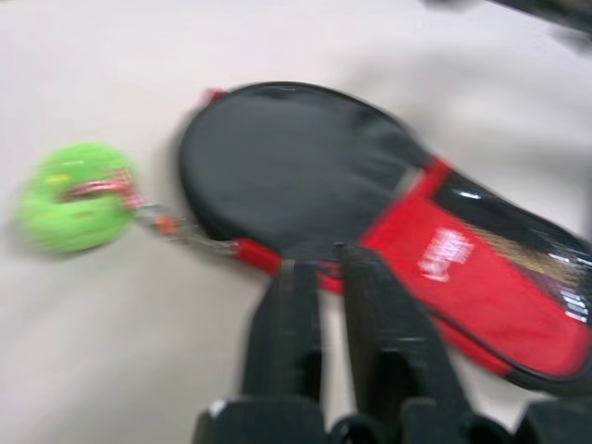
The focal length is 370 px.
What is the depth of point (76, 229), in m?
0.182
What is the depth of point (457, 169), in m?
0.263
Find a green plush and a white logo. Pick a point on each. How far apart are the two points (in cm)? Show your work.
Green plush: at (60, 226), depth ≈ 18.1 cm
White logo: at (449, 247), depth ≈ 20.1 cm
Gap across the image ≈ 20.2 cm
Depth gap = 20.1 − 18.1 = 2.0 cm
Straight-line distance = √(gap across the image² + depth gap²) = √(20.2² + 2.0²) = 20.3 cm
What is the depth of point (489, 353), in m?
0.166
